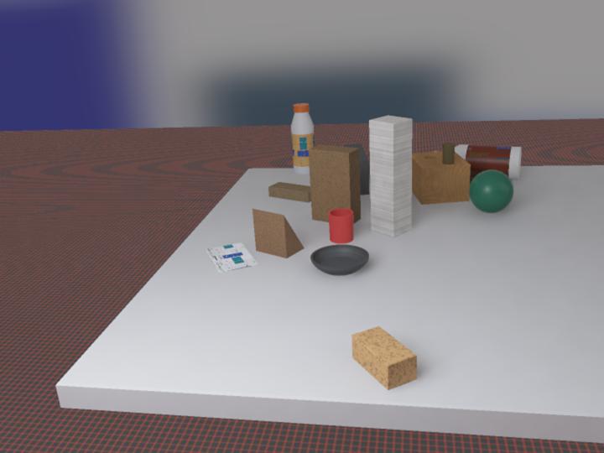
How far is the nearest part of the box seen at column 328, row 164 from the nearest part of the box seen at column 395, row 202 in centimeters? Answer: 3.6
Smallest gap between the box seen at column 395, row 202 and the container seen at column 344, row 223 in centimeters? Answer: 3.6
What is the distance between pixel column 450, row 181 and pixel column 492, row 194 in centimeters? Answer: 9.5
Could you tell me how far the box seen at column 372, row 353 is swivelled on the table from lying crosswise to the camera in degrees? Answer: 63
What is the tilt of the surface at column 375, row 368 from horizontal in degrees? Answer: 90
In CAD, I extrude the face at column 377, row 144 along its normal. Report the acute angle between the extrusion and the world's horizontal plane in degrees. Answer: 0
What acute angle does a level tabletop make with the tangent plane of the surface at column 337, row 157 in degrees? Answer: 89
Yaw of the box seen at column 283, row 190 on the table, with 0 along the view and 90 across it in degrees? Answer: 56
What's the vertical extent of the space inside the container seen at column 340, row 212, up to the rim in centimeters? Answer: 3.4
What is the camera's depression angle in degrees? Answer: 21
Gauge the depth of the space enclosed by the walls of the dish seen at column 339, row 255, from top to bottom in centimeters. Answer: 1.3
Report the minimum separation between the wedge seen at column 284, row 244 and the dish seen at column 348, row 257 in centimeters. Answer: 4.2
